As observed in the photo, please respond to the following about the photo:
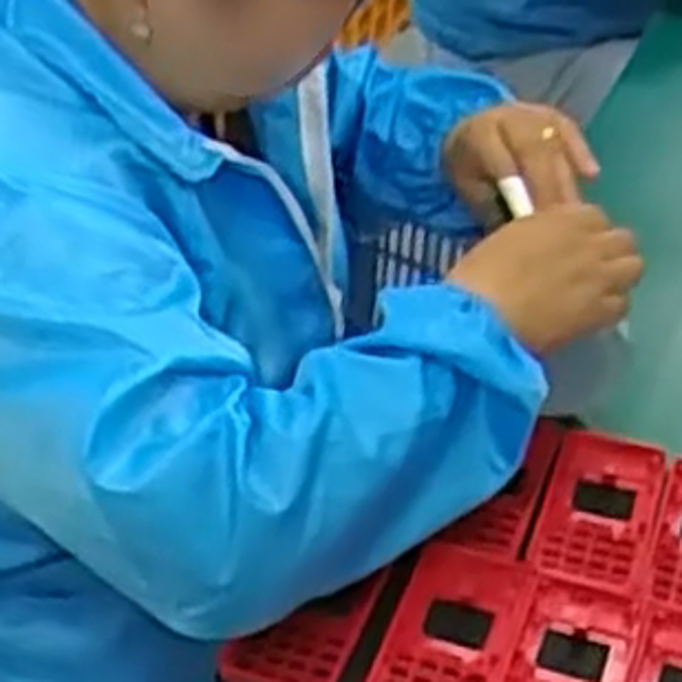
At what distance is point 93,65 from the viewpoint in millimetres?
797

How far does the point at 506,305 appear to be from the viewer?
87.2cm

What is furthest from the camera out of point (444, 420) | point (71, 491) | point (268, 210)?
point (268, 210)

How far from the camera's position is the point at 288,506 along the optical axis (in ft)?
2.316

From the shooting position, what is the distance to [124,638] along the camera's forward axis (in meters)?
0.916

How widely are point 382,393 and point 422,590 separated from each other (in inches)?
4.94

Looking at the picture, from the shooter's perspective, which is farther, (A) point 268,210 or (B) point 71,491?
(A) point 268,210

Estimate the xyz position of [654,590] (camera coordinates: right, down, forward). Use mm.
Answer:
(175, 140, 851)

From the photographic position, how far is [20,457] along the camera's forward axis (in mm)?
739

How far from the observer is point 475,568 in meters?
0.852

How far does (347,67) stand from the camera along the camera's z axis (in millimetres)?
1161

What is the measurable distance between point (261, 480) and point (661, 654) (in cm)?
25.8

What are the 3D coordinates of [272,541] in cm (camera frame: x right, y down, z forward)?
(-3.2, 9.4, 70.4)

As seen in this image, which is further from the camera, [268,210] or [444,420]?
[268,210]

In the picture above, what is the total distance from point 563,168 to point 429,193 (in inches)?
4.95

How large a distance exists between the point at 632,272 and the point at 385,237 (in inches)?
13.29

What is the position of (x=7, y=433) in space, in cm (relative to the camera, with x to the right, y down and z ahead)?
(-16.2, 4.5, 73.5)

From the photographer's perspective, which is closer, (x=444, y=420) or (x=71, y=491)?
(x=71, y=491)

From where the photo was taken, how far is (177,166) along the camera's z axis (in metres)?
0.821

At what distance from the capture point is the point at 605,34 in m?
1.872

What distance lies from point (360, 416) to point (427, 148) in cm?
34.6

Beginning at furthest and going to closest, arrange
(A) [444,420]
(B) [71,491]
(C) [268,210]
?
(C) [268,210], (A) [444,420], (B) [71,491]

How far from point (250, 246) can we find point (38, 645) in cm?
27.6
